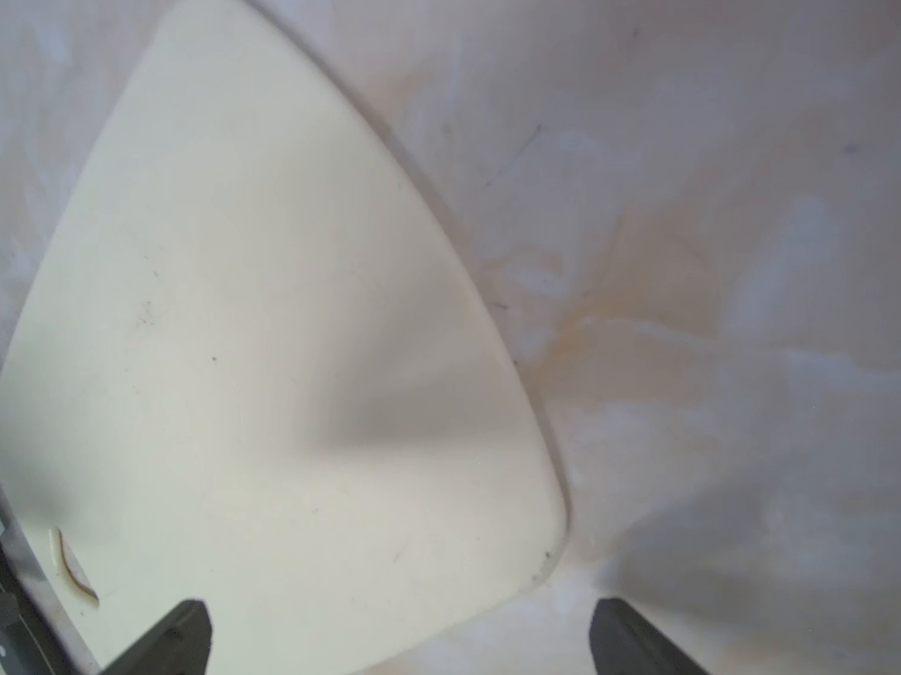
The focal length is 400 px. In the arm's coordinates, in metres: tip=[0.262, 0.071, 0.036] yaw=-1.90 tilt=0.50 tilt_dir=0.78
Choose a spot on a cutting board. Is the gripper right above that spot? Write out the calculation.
Cutting board: at (264, 432)
Spot straight below the gripper: (443, 529)
Offset right in the image: about -0.066 m
Offset up in the image: about 0.017 m
Image right, in the arm's axes = (cos(yaw), sin(yaw)) = (cos(-1.90), sin(-1.90)) = (-0.323, -0.946)
Image up, in the arm's axes = (-sin(yaw), cos(yaw)) = (0.946, -0.323)
Move = offset right * image right + offset up * image up = -0.066 * (-0.323, -0.946) + 0.017 * (0.946, -0.323) = (0.037, 0.057) m
New position = tip + move = (0.262, 0.071) + (0.037, 0.057) = (0.299, 0.128) m
Distance to move = sqrt(0.037^2 + 0.057^2) = 0.068 m
Lined up (within 0.02 m)? 0.068 >= 0.02, so no
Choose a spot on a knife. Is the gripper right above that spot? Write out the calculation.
Knife: at (36, 664)
Spot straight below the gripper: (443, 529)
Offset right in the image: about -0.257 m
Offset up in the image: about -0.158 m
Image right, in the arm's axes = (cos(yaw), sin(yaw)) = (cos(-1.90), sin(-1.90)) = (-0.323, -0.946)
Image up, in the arm's axes = (-sin(yaw), cos(yaw)) = (0.946, -0.323)
Move = offset right * image right + offset up * image up = -0.257 * (-0.323, -0.946) + (-0.158) * (0.946, -0.323) = (-0.066, 0.294) m
New position = tip + move = (0.262, 0.071) + (-0.066, 0.294) = (0.196, 0.365) m
Distance to move = sqrt((-0.066)^2 + 0.294^2) = 0.301 m
Lined up (within 0.02 m)? 0.301 >= 0.02, so no
